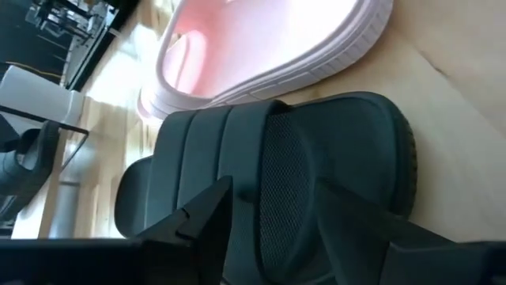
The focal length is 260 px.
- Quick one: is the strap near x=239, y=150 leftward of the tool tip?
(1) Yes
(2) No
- (1) Yes
